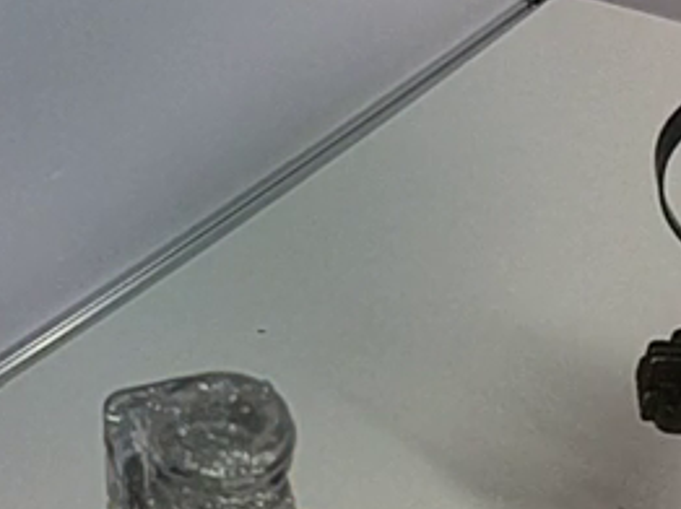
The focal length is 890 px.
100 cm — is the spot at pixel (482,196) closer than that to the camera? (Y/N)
Y
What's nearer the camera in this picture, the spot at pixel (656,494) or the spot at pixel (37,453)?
spot at pixel (656,494)
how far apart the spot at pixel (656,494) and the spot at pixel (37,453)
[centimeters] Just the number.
35.9
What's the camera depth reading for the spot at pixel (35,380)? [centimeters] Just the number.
57.2
